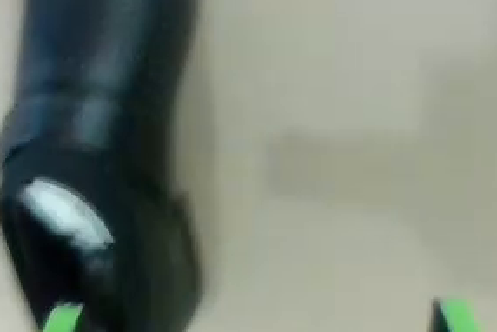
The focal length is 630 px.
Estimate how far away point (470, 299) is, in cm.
29.8
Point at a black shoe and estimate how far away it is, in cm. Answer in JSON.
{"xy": [96, 225], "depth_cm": 23.5}
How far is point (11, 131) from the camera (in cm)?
25.3
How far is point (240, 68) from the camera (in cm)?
30.1
